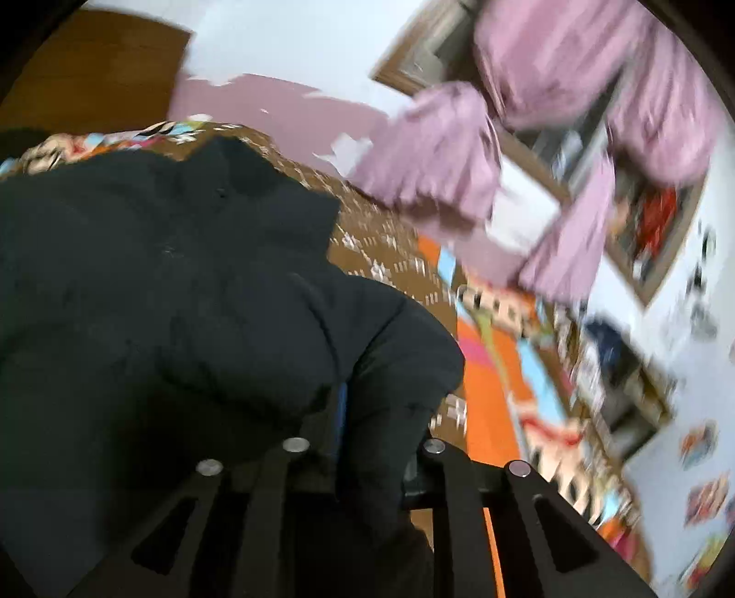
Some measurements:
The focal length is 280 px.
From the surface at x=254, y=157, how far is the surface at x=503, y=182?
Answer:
851 mm
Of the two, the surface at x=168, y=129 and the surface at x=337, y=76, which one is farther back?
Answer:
The surface at x=337, y=76
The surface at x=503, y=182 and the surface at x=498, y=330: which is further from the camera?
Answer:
The surface at x=503, y=182
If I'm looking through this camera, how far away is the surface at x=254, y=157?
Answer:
273 mm
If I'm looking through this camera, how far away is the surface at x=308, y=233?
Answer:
247 mm
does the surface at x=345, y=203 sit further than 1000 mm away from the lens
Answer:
No
